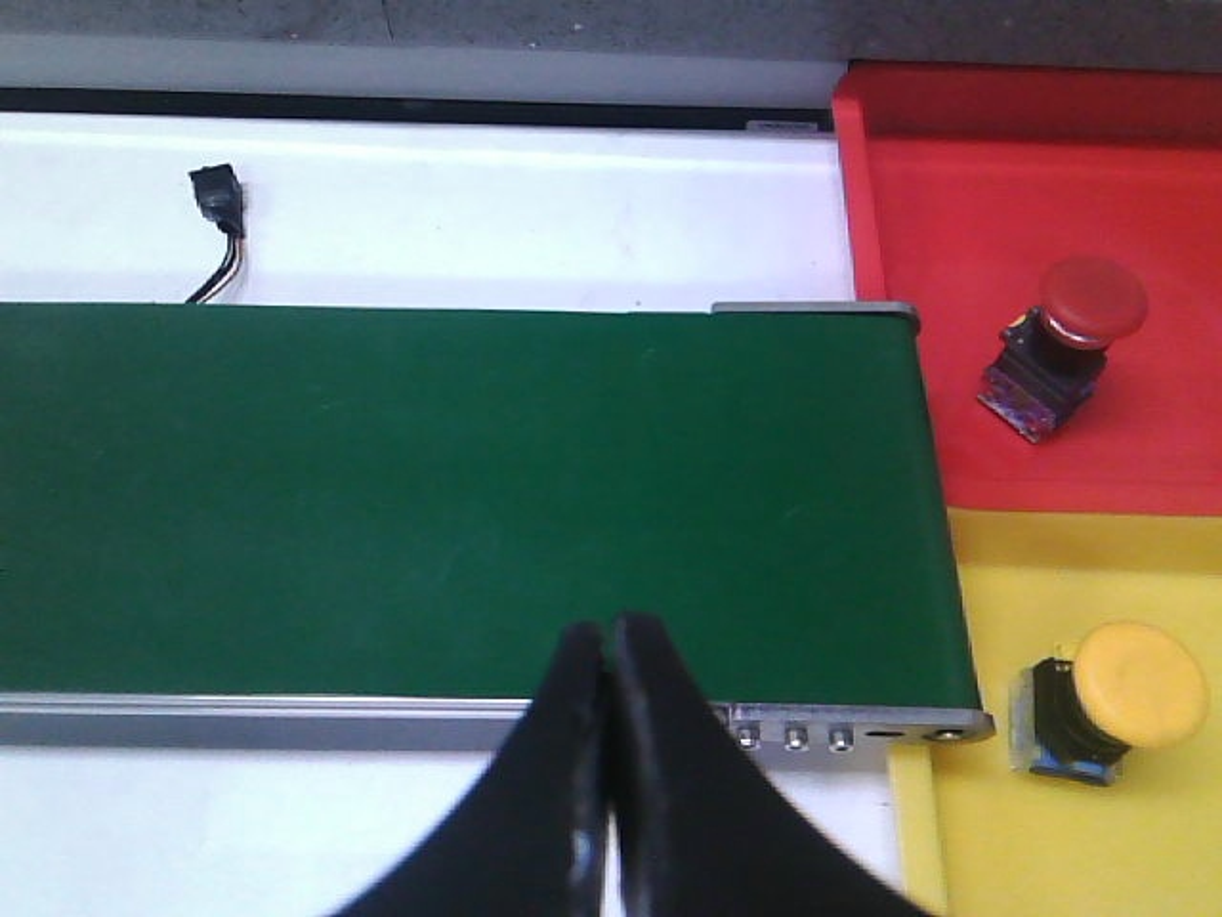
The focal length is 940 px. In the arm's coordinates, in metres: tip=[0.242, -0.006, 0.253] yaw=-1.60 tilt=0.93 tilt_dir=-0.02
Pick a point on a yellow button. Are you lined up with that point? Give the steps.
Yellow button: at (1110, 698)
Going straight down, the gripper lands at: (642, 891)
Error right in the image ≈ 0.138 m
Error up in the image ≈ 0.047 m
Image right, in the arm's axes = (cos(yaw), sin(yaw)) = (cos(-1.60), sin(-1.60)) = (-0.029, -1.000)
Image up, in the arm's axes = (-sin(yaw), cos(yaw)) = (1.000, -0.029)
Move = error right × image right + error up × image up = 0.138 × (-0.029, -1.000) + 0.047 × (1.000, -0.029) = (0.043, -0.139) m
Goal = tip + move = (0.242, -0.006) + (0.043, -0.139) = (0.285, -0.145) m
Distance to move = √(0.043² + (-0.139)²) = 0.145 m
Lined up (within 0.02 m)? 0.145 ≥ 0.02, so no
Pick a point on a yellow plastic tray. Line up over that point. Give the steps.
Yellow plastic tray: at (957, 839)
Going straight down, the gripper lands at: (642, 891)
Error right in the image ≈ 0.108 m
Error up in the image ≈ 0.022 m
Image right, in the arm's axes = (cos(yaw), sin(yaw)) = (cos(-1.60), sin(-1.60)) = (-0.029, -1.000)
Image up, in the arm's axes = (-sin(yaw), cos(yaw)) = (1.000, -0.029)
Move = error right × image right + error up × image up = 0.108 × (-0.029, -1.000) + 0.022 × (1.000, -0.029) = (0.019, -0.109) m
Goal = tip + move = (0.242, -0.006) + (0.019, -0.109) = (0.261, -0.115) m
Distance to move = √(0.019² + (-0.109)²) = 0.111 m
Lined up before moving (within 0.02 m)? 0.111 ≥ 0.02, so no
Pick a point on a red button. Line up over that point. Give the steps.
Red button: at (1070, 335)
Going straight down, the gripper lands at: (642, 891)
Error right in the image ≈ 0.164 m
Error up in the image ≈ 0.181 m
Image right, in the arm's axes = (cos(yaw), sin(yaw)) = (cos(-1.60), sin(-1.60)) = (-0.029, -1.000)
Image up, in the arm's axes = (-sin(yaw), cos(yaw)) = (1.000, -0.029)
Move = error right × image right + error up × image up = 0.164 × (-0.029, -1.000) + 0.181 × (1.000, -0.029) = (0.176, -0.169) m
Goal = tip + move = (0.242, -0.006) + (0.176, -0.169) = (0.418, -0.175) m
Distance to move = √(0.176² + (-0.169)²) = 0.244 m
Lined up before moving (within 0.02 m)? 0.244 ≥ 0.02, so no
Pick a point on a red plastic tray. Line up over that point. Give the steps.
Red plastic tray: at (917, 170)
Going straight down, the gripper lands at: (642, 891)
Error right in the image ≈ 0.153 m
Error up in the image ≈ 0.341 m
Image right, in the arm's axes = (cos(yaw), sin(yaw)) = (cos(-1.60), sin(-1.60)) = (-0.029, -1.000)
Image up, in the arm's axes = (-sin(yaw), cos(yaw)) = (1.000, -0.029)
Move = error right × image right + error up × image up = 0.153 × (-0.029, -1.000) + 0.341 × (1.000, -0.029) = (0.337, -0.163) m
Goal = tip + move = (0.242, -0.006) + (0.337, -0.163) = (0.579, -0.169) m
Distance to move = √(0.337² + (-0.163)²) = 0.374 m
Lined up before moving (within 0.02 m)? 0.374 ≥ 0.02, so no
